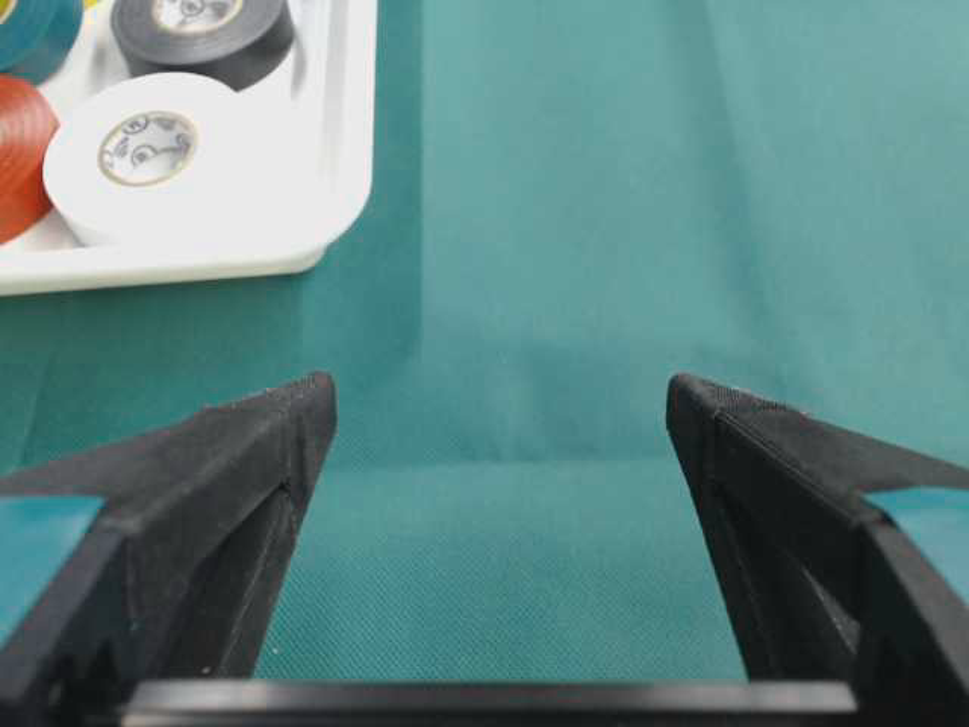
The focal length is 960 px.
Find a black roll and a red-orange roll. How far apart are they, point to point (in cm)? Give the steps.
Black roll: pixel (233, 41), depth ≈ 37.3 cm
Red-orange roll: pixel (28, 121), depth ≈ 35.1 cm
Difference across the image ≈ 7.9 cm
Depth difference = 37.3 − 35.1 = 2.2 cm
Straight-line distance = √(difference across the image² + depth difference²) = √(7.9² + 2.2²) = 8.2 cm
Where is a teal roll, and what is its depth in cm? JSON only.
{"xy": [38, 29], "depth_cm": 37.2}
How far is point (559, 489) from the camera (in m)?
0.286
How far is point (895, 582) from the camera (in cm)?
8.9
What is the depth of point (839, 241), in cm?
32.8
